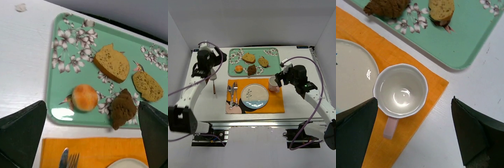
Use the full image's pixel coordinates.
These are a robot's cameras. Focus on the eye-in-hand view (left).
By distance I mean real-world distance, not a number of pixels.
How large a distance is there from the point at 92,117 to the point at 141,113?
0.296m

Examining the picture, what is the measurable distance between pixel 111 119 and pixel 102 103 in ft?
0.160

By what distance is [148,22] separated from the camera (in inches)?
22.06

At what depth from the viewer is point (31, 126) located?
0.122 meters

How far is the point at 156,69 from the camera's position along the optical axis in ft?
1.892

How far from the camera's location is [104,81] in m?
0.467

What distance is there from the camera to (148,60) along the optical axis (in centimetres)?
57.3

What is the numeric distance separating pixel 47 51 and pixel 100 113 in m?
0.212

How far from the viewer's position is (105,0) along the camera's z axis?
48.3cm

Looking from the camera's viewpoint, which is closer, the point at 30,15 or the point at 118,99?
the point at 118,99

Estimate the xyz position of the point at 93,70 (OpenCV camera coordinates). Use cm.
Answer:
(2.8, -3.9, 46.4)

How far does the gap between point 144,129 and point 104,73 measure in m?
0.351

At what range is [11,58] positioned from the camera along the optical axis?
1.282 ft

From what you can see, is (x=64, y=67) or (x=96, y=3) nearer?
(x=64, y=67)

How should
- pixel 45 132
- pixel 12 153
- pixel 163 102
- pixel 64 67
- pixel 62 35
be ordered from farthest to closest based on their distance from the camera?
1. pixel 163 102
2. pixel 62 35
3. pixel 64 67
4. pixel 45 132
5. pixel 12 153

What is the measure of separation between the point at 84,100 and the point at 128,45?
0.282 m

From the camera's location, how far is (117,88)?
477mm

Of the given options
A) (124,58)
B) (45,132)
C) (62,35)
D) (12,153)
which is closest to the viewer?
(12,153)

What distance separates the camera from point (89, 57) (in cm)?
47.1

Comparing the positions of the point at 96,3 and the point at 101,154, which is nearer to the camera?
the point at 101,154

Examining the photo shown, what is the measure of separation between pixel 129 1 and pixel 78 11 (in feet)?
0.518

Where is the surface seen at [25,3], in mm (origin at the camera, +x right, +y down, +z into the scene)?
(-154, -214, 450)

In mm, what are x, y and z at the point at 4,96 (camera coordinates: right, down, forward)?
(-168, 27, 360)
